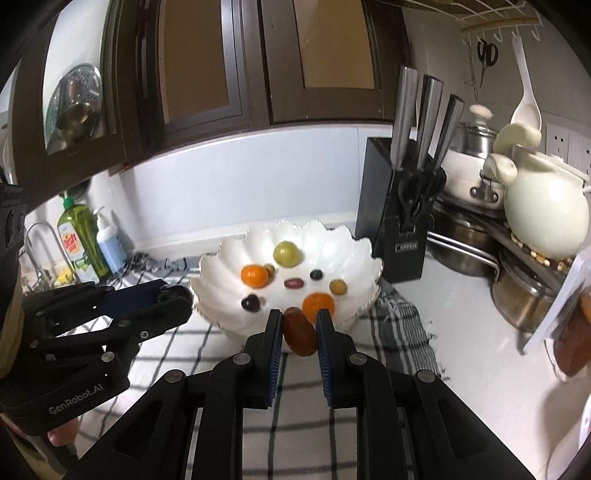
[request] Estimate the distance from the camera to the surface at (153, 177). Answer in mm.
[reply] It's about 415 millimeters away.
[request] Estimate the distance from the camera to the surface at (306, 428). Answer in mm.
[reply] It's about 186 millimeters away.
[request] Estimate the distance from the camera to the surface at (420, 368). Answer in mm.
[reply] It's about 223 millimeters away.
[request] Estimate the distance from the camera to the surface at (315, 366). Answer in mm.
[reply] It's about 254 millimeters away.
